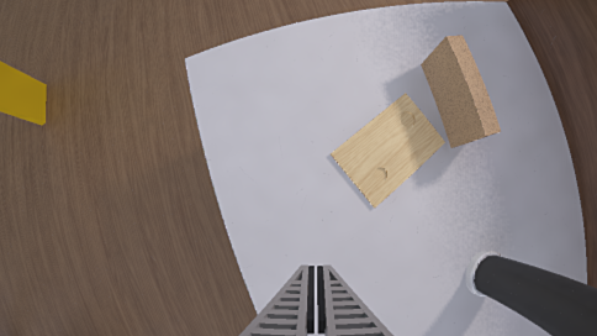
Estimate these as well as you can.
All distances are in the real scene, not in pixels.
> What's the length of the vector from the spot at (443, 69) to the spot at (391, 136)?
5.8 inches
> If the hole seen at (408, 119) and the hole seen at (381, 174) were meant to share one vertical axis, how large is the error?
4.3 inches
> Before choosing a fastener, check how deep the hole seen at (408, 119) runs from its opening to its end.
0.3 inches
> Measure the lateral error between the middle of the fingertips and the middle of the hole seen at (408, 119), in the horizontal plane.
9.6 inches
